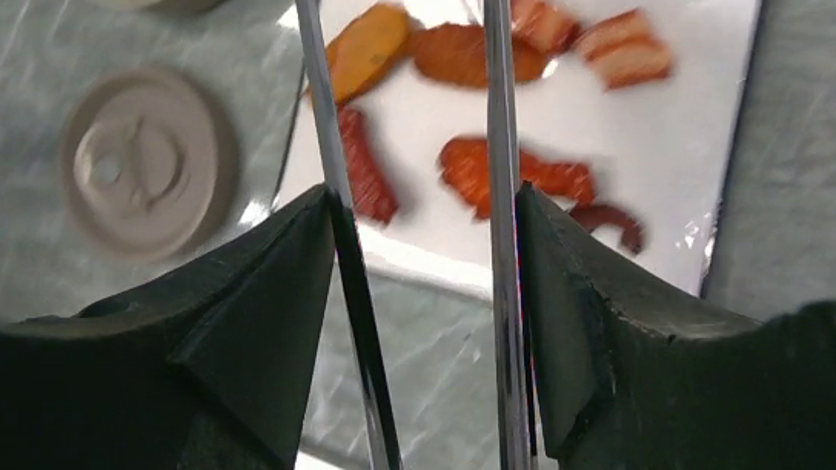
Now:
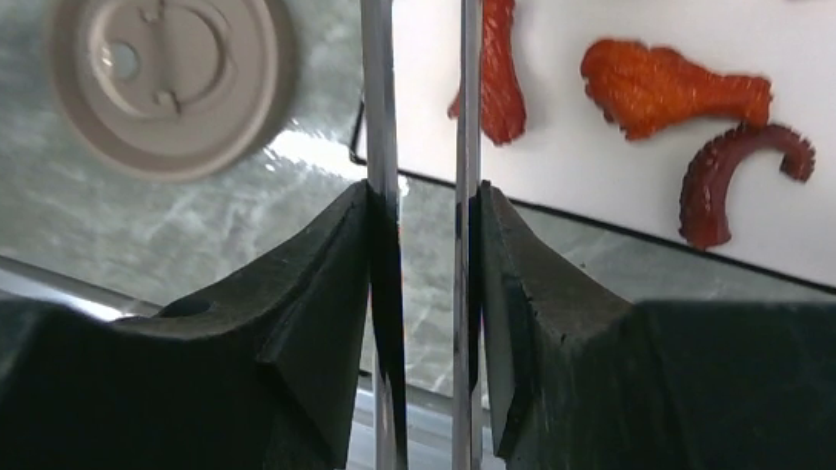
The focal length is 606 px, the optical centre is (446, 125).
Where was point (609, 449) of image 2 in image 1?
on the gripper
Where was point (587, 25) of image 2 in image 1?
[444, 126]
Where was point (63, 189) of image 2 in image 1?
[71, 272]
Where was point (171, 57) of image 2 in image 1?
[143, 165]
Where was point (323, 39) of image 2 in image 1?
[258, 146]
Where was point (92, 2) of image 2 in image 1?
[93, 124]
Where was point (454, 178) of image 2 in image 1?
hidden
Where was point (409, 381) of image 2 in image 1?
[329, 444]
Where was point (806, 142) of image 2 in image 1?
[632, 219]
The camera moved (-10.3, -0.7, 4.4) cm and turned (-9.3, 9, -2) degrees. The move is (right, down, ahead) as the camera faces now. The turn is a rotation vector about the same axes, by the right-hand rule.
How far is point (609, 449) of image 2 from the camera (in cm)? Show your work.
Match in image 1: it moves with the camera, so can't triangulate
Depth by eye ≈ 2.9 cm
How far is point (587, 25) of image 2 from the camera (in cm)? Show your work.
Match in image 1: (444, 126)
Lens distortion: small
Without the rotation = (444, 126) rotated by (9.3, -9, 2) degrees = (349, 24)
Parallax in x = 349 − 587 = -238 px
Pixels from centre = 349 − 446 = -97 px
Depth = (focal length × move right − pixels from centre × move ahead) / parallax = (606 × (-10.3) − (-97) × 4.4) / (-238) = (-6241.8 − (-426.8)) / (-238) = -5815 / (-238) = 24.4 cm
